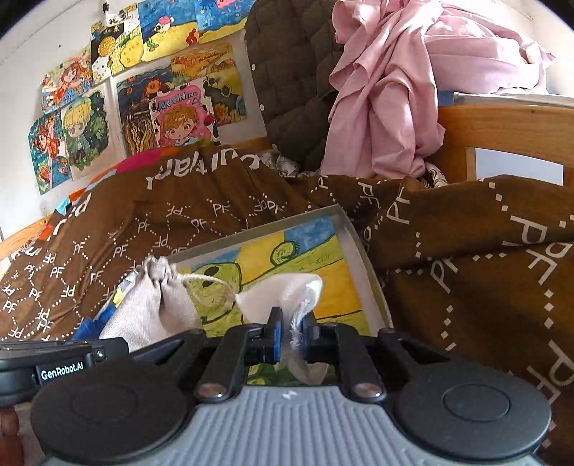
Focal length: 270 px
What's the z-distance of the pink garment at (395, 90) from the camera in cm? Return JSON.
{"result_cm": 28.3}
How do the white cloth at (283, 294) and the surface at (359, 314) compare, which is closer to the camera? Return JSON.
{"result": "white cloth at (283, 294)"}
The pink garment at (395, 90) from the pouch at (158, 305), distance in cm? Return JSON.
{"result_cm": 36.3}
